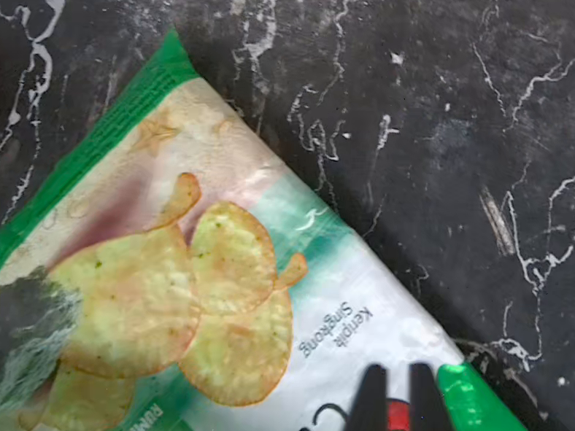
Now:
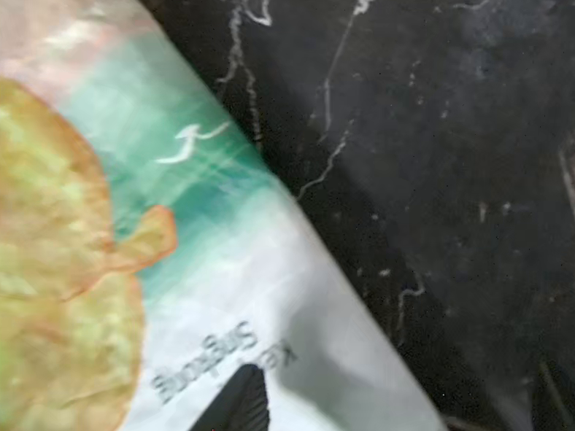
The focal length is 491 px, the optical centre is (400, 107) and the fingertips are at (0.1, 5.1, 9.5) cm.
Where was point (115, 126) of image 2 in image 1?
[277, 216]
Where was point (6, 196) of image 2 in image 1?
[225, 258]
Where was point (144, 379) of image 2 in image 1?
[295, 346]
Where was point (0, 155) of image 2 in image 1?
[223, 238]
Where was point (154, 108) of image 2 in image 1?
[294, 204]
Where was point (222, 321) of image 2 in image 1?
[333, 306]
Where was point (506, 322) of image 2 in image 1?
[468, 283]
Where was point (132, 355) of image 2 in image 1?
[287, 335]
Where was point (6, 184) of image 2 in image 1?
[225, 251]
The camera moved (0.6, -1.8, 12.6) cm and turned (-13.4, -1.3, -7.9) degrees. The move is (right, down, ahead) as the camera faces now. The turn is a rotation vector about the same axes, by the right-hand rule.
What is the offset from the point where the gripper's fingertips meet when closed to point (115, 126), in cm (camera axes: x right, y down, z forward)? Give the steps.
In image 1: (277, 216)
Lens distortion: small
Corrected for the turn = (277, 216) rotated by (13.4, 1.3, 7.9) degrees = (285, 83)
Shift in x = 285 − 115 = 170 px
Pixels from centre = 285 − 400 = -115 px
Depth = (focal length × move right − pixels from centre × move ahead) / shift = (491 × 0.6 − (-115) × 12.6) / 170 = (294.6 − (-1449)) / 170 = 1743.6 / 170 = 10.3 cm
Right of the camera = (x − centre x) × depth / focal length = (115 − 400) × 10.3 / 491 = -6.0 cm
Down from the camera = (y − centre y) × depth / focal length = (126 − 107) × 10.3 / 491 = 0.4 cm
Offset = (right, down, depth) − fingertips = (-6.0, 0.4, 10.3) − (0.1, 5.1, 9.5) = (-6.1, -4.7, 0.8) cm
Between the fingers? no
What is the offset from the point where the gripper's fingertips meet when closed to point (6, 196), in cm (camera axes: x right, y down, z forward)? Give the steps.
In image 1: (225, 258)
Lens distortion: small
Corrected for the turn = (225, 258) rotated by (13.4, 1.3, 7.9) degrees = (233, 115)
Shift in x = 233 − 6 = 227 px
Pixels from centre = 233 − 400 = -167 px
Depth = (focal length × move right − pixels from centre × move ahead) / shift = (491 × 0.6 − (-167) × 12.6) / 227 = (294.6 − (-2104.2)) / 227 = 2398.8 / 227 = 10.6 cm
Right of the camera = (x − centre x) × depth / focal length = (6 − 400) × 10.6 / 491 = -8.5 cm
Down from the camera = (y − centre y) × depth / focal length = (196 − 107) × 10.6 / 491 = 1.9 cm
Offset = (right, down, depth) − fingertips = (-8.5, 1.9, 10.6) − (0.1, 5.1, 9.5) = (-8.6, -3.2, 1.1) cm
Between the fingers? no
